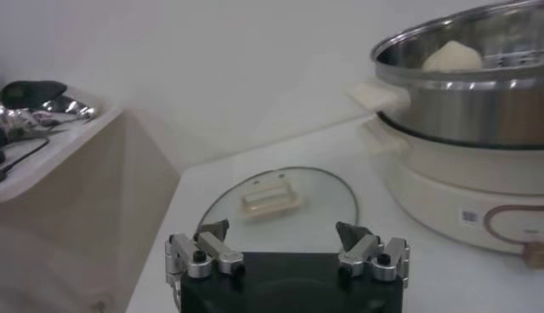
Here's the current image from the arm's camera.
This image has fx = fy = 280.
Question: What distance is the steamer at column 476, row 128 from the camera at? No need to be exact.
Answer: about 25 centimeters

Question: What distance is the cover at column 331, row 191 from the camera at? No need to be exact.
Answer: about 50 centimeters

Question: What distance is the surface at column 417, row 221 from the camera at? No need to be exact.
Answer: about 39 centimeters

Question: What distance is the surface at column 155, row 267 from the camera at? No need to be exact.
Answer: about 46 centimeters

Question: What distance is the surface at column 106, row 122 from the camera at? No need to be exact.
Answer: about 58 centimeters

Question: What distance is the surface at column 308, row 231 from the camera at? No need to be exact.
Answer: about 43 centimeters

